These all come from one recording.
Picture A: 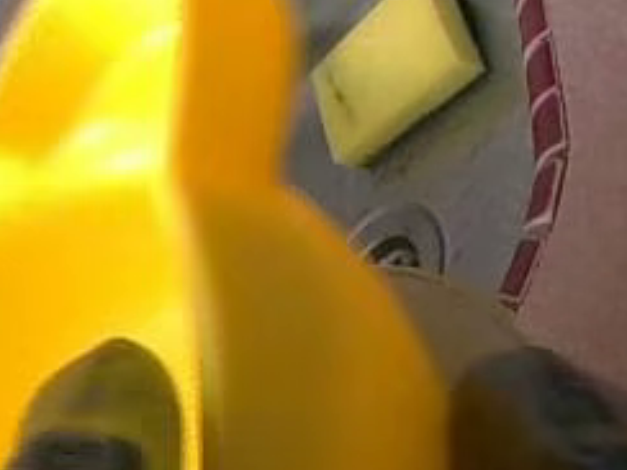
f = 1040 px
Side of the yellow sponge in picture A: right.
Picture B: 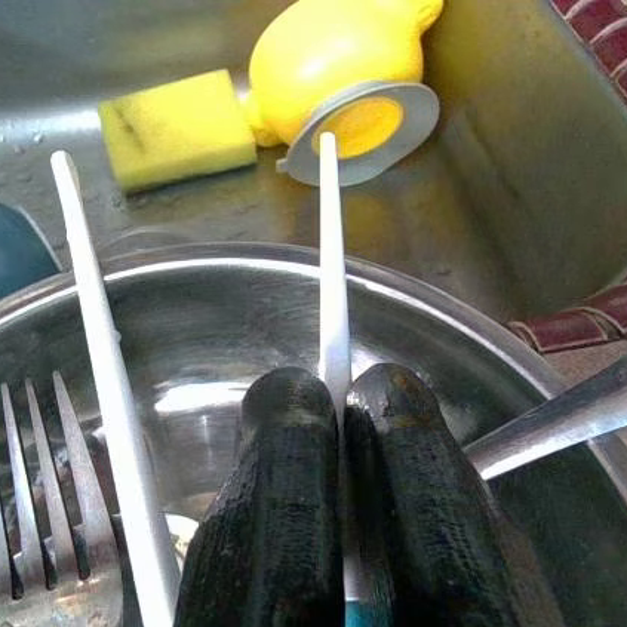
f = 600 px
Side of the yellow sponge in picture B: left.
